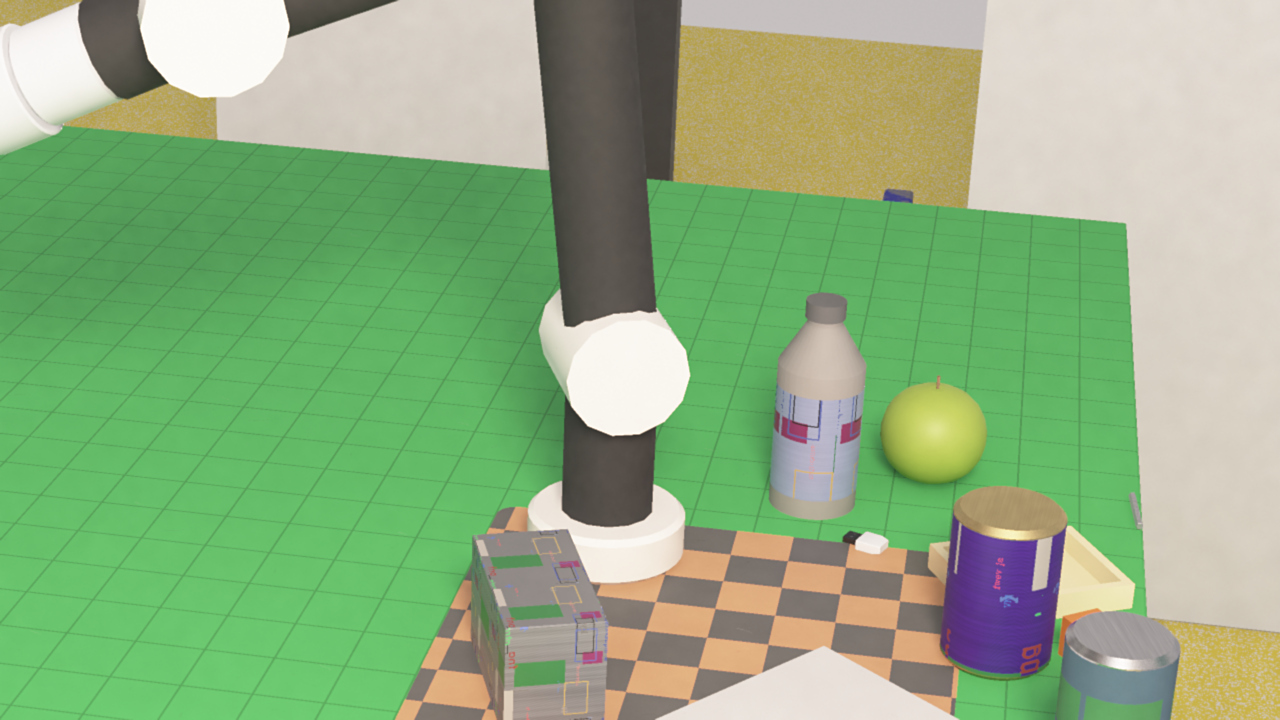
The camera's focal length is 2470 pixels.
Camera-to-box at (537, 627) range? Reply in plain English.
4.9 feet.
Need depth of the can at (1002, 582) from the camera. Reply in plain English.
I'd say 5.2 feet.
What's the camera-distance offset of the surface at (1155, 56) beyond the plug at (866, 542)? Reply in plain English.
4.4 feet more distance.
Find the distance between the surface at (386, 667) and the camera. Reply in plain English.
5.3 feet or so.
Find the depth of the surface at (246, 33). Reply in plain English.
The camera is 4.7 feet from the surface at (246, 33).
